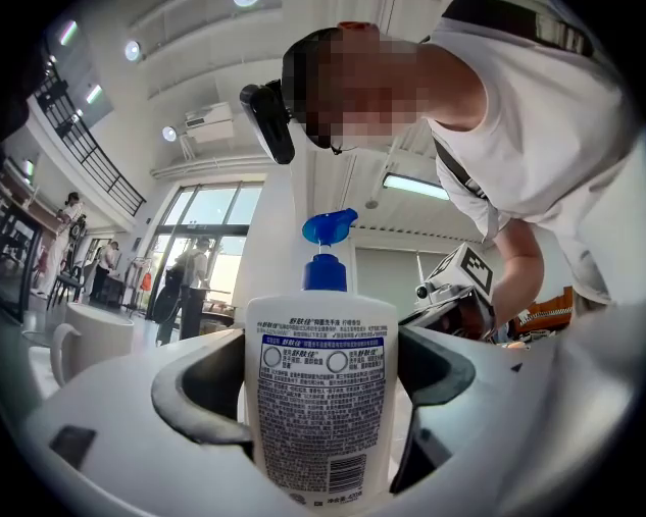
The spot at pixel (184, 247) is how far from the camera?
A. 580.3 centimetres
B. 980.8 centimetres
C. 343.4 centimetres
C. 343.4 centimetres
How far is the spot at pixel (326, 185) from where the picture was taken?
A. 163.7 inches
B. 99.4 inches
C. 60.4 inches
B. 99.4 inches
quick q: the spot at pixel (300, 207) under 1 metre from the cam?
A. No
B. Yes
A. No
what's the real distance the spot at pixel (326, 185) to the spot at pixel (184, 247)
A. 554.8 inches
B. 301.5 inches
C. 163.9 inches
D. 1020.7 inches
C. 163.9 inches
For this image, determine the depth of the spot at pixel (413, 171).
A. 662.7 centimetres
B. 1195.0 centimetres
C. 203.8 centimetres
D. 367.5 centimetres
C. 203.8 centimetres
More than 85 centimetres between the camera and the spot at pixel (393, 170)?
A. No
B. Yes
B. Yes
